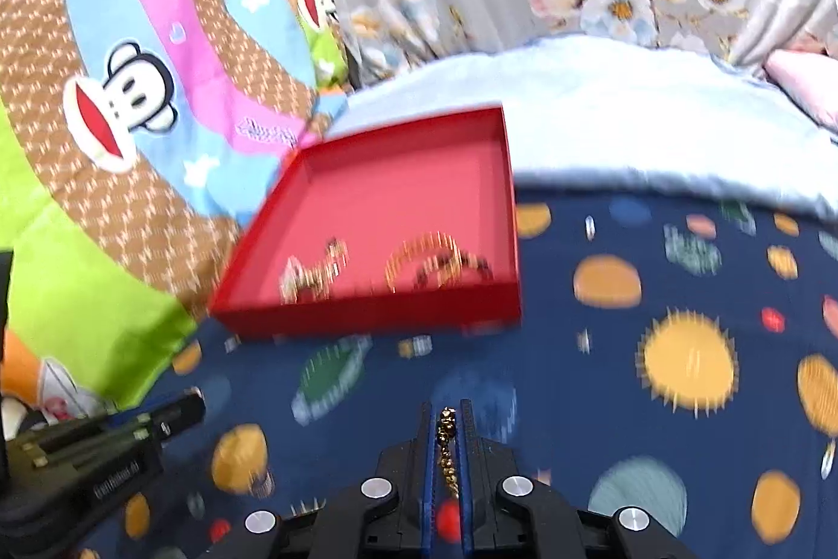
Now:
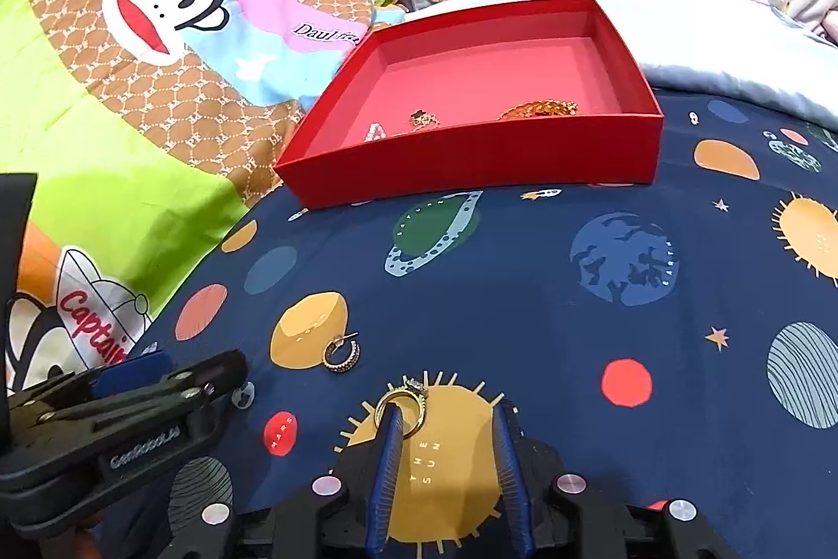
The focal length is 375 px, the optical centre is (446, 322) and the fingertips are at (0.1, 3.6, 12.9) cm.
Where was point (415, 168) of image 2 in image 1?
[316, 321]
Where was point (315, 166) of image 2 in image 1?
[238, 315]
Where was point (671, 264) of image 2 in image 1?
[512, 414]
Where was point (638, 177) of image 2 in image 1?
[505, 321]
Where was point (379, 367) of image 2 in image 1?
[286, 496]
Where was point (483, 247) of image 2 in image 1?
[365, 401]
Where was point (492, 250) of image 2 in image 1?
[370, 404]
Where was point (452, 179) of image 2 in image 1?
[347, 329]
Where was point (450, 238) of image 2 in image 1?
[342, 389]
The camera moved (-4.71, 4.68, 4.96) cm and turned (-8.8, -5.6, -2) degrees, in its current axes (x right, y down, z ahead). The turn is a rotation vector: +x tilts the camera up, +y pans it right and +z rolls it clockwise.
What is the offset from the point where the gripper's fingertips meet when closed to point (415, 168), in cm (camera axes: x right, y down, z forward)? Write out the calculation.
In image 1: (316, 321)
Lens distortion: too large to triangulate
Depth ≈ 20.5 cm
Right of the camera ≈ -1.8 cm
Down from the camera ≈ -9.0 cm
From the fingertips = (right, down, depth) − fingertips = (-1.8, -9.0, 20.5) − (0.1, 3.6, 12.9) = (-1.9, -12.6, 7.6) cm
Would closing now pinch that exact spot? no
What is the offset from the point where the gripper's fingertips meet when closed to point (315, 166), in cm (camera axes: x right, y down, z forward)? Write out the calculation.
In image 1: (238, 315)
Lens distortion: too large to triangulate
Depth ≈ 21.2 cm
Right of the camera ≈ -8.3 cm
Down from the camera ≈ -9.8 cm
From the fingertips = (right, down, depth) − fingertips = (-8.3, -9.8, 21.2) − (0.1, 3.6, 12.9) = (-8.4, -13.4, 8.3) cm
Would closing now pinch that exact spot? no
